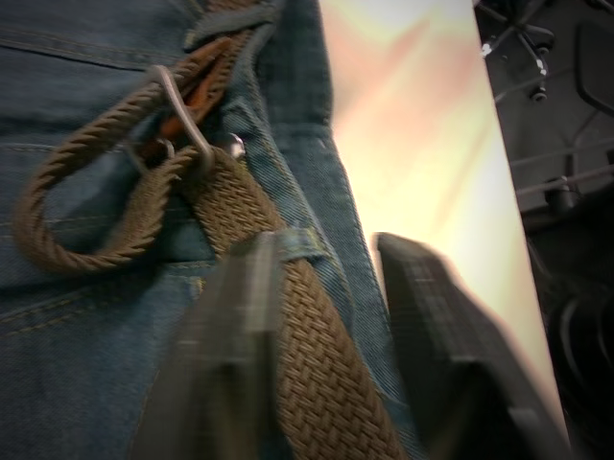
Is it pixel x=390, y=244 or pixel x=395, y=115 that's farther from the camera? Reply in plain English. Pixel x=395, y=115 is further.
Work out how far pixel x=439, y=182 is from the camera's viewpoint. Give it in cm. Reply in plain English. Roughly 21.8cm from the viewpoint.
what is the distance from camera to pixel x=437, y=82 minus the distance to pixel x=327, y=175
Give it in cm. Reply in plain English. Depth difference is 8.9cm.
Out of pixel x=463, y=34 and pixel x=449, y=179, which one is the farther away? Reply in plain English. Pixel x=463, y=34 is the more distant one.
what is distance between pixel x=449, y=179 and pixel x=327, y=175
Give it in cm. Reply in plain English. The distance is about 9.2cm.
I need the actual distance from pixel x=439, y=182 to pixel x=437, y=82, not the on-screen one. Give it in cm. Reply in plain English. approx 8.5cm
